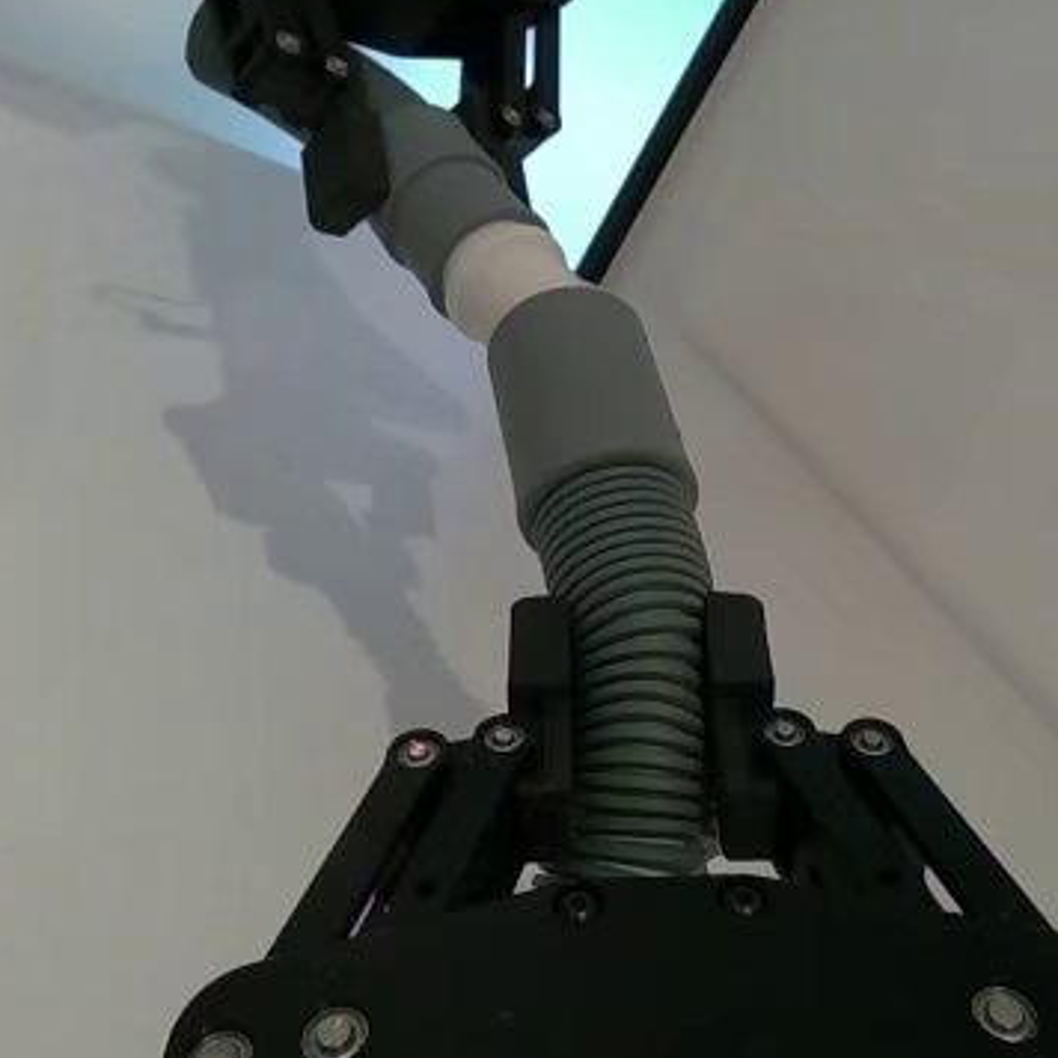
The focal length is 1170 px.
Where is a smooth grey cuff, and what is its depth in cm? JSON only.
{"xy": [581, 402], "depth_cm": 19.9}
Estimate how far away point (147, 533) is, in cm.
36.5
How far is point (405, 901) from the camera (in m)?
0.137
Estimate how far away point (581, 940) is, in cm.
11.7
